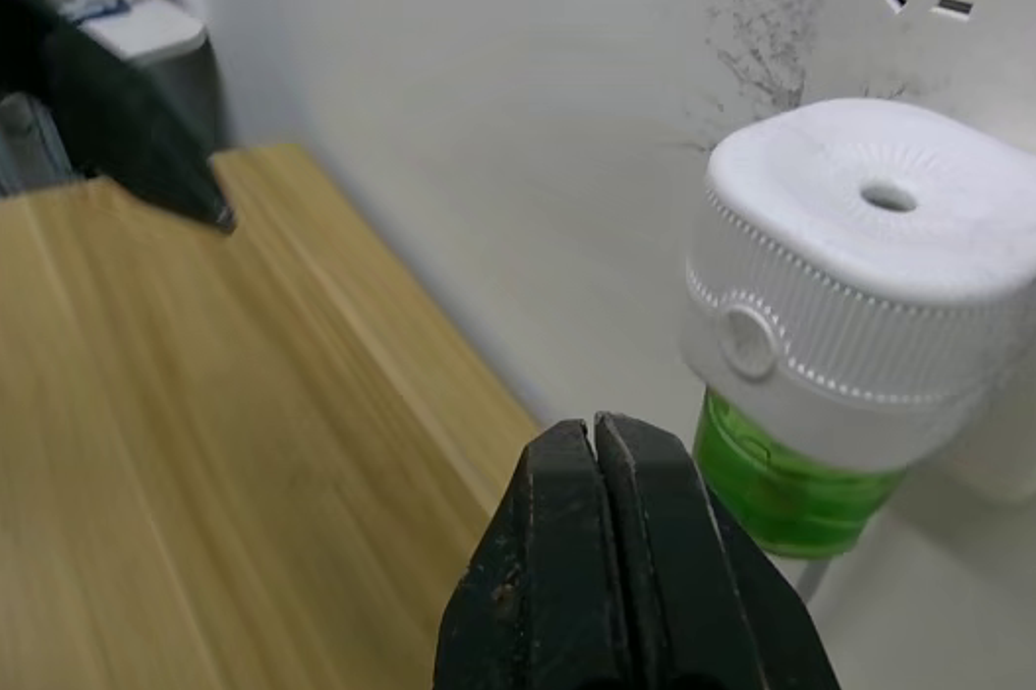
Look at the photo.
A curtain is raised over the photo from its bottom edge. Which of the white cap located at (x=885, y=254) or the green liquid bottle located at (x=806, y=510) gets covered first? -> the green liquid bottle
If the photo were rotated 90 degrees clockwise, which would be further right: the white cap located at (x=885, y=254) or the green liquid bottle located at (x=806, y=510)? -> the white cap
